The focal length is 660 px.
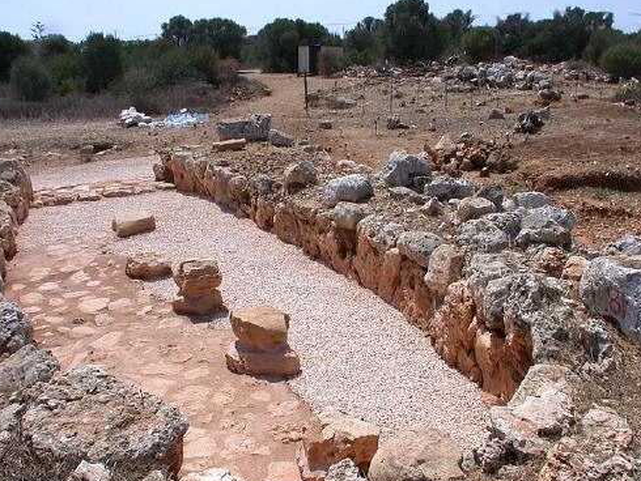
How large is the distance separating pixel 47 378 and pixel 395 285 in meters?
3.51

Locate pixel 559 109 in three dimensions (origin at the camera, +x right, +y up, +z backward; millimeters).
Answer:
(6844, 3763, -18870)

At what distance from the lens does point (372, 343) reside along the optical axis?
19.2 feet

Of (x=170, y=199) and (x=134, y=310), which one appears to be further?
(x=170, y=199)

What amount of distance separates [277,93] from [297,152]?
1586cm

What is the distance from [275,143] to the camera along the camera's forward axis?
42.0 ft

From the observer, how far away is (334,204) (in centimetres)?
799

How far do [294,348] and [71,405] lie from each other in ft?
7.80

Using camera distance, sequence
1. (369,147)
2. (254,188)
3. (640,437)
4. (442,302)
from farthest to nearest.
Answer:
(369,147), (254,188), (442,302), (640,437)

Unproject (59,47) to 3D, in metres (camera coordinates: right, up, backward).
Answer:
(-14.93, 11.03, -38.47)

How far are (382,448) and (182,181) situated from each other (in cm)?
909

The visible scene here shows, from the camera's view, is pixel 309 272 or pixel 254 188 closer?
pixel 309 272

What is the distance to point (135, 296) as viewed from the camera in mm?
7031

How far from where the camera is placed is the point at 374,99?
74.9 feet

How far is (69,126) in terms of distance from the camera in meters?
18.9

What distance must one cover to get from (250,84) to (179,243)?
2006 cm

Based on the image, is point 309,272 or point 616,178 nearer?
point 309,272

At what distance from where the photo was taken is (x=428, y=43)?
37.4m

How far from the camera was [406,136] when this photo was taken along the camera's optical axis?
15.7 meters

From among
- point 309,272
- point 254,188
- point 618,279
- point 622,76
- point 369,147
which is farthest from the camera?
point 622,76

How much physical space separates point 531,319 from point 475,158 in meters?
8.35

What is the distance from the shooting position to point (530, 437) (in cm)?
331

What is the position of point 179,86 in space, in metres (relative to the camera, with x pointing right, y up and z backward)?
(-5.01, 5.47, -23.83)
